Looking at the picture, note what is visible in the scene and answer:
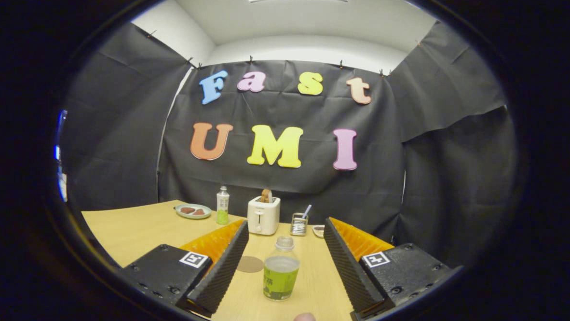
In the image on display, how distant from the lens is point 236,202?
2.983 feet

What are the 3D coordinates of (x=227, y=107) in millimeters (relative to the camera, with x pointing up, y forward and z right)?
(450, 1048, -434)

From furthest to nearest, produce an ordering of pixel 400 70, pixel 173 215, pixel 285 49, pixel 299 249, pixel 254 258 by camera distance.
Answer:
pixel 285 49 > pixel 400 70 > pixel 173 215 > pixel 299 249 > pixel 254 258

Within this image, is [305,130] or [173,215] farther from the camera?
[305,130]

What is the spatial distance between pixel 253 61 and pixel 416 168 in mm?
1611

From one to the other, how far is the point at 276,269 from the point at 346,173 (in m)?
0.807

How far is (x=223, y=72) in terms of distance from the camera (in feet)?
3.637

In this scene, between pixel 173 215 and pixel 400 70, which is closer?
pixel 173 215

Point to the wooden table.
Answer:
(135, 228)

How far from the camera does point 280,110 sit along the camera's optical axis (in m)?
1.025

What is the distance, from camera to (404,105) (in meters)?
0.769

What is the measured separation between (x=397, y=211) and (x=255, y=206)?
853 mm

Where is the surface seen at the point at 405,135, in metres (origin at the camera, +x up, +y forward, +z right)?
(0.182, 0.776, 0.785)

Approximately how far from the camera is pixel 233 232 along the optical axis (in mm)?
115

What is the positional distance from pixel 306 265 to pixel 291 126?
89.0cm

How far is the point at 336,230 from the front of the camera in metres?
0.114

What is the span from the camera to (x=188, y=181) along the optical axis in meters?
0.934

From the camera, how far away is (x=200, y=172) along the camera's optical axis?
95.2 cm
